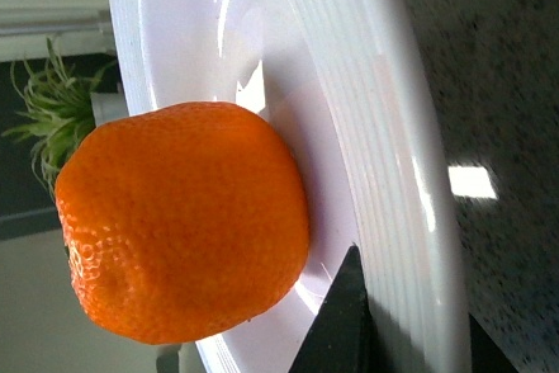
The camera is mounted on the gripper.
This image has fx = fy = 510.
Quick one: depth of the orange?
[A] 84.7 centimetres
[B] 24.4 centimetres
[C] 13.1 centimetres
[D] 45.4 centimetres

C

is the orange thinner than 10 centimetres across
[A] Yes
[B] No

A

